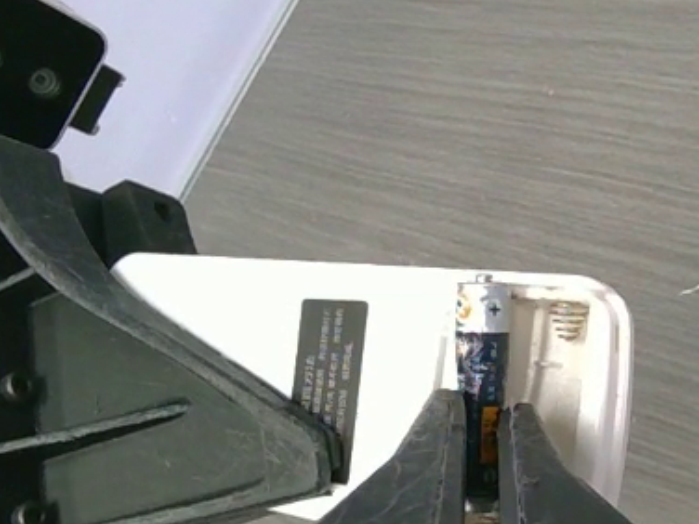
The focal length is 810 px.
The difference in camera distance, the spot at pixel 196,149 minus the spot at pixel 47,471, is 524 mm.
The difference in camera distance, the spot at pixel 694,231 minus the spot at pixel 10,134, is 164 mm.
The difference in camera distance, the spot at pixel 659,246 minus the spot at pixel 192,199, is -260 mm.
